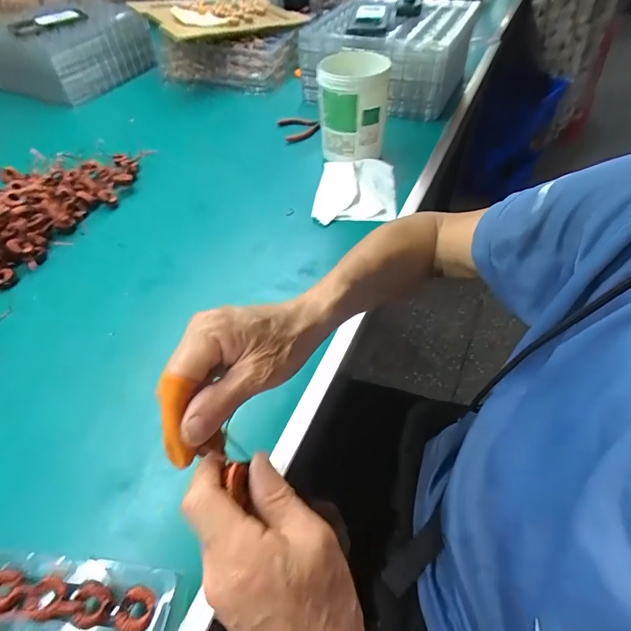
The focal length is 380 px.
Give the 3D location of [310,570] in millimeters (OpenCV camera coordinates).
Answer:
(-2, 128, 189)

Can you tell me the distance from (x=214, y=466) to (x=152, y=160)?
23.97 inches

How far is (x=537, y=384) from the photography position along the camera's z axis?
0.282 m

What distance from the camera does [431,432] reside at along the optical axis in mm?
504

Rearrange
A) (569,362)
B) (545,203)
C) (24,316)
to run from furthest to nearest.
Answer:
(24,316) > (545,203) > (569,362)

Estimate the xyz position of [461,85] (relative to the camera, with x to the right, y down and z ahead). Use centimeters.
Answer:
(31.2, -49.3, 80.6)

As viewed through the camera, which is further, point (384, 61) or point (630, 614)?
point (384, 61)

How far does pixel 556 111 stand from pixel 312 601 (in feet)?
6.649

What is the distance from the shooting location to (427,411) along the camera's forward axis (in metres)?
0.518

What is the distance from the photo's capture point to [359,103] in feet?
1.819

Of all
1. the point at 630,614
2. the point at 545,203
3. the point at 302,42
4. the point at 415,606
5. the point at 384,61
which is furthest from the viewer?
the point at 302,42

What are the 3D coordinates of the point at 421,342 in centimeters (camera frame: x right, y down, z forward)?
(36.5, 9.4, 129.3)

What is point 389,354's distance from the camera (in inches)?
46.88

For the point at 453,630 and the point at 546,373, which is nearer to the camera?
the point at 546,373

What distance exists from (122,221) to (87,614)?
1.596 ft

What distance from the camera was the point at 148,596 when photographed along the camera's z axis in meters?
0.265

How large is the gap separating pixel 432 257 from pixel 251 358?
0.248 metres

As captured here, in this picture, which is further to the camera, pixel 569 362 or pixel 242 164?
pixel 242 164

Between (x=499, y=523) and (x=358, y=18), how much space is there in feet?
2.872

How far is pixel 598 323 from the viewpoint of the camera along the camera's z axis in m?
0.235

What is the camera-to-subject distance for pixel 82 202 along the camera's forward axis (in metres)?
0.570

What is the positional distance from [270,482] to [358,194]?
1.470 feet

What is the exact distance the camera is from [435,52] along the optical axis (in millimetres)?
653
